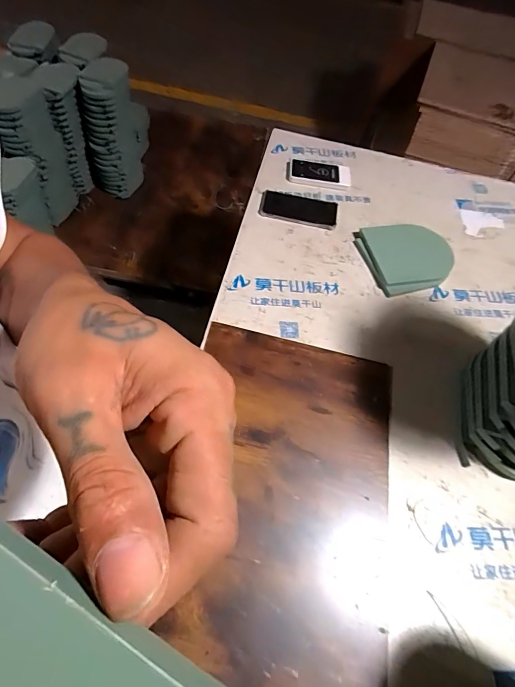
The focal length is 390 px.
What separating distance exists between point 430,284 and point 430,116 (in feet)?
2.593

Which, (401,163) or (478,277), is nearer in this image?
(478,277)

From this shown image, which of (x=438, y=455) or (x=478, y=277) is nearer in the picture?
(x=438, y=455)

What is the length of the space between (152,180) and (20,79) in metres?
0.648

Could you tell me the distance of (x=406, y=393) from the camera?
71.1cm

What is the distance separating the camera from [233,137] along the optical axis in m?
2.012

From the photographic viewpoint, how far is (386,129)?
5.683ft

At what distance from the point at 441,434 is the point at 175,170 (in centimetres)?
164.6

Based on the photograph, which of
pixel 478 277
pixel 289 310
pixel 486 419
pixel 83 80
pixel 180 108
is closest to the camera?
pixel 486 419

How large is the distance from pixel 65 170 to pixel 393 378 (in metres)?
1.566

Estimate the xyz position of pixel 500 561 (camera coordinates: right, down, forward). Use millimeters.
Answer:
(334, 300, 610)

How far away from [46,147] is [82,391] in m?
1.754

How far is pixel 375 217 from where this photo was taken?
888 millimetres

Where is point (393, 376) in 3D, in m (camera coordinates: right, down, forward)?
(0.235, 0.055, 0.725)

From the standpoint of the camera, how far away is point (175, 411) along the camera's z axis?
0.401ft

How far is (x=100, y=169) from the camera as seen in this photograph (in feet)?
5.234

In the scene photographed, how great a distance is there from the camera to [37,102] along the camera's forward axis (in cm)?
130.4

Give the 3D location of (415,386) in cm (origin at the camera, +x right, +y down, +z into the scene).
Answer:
(26.9, 7.2, 71.8)

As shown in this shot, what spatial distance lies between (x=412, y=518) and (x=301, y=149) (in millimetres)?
836

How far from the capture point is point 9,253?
0.299 m

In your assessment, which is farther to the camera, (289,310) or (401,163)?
(401,163)

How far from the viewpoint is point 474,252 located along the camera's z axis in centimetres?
89.4

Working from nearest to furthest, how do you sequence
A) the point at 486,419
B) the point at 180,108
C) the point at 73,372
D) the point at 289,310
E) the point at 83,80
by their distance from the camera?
the point at 73,372 → the point at 486,419 → the point at 289,310 → the point at 83,80 → the point at 180,108
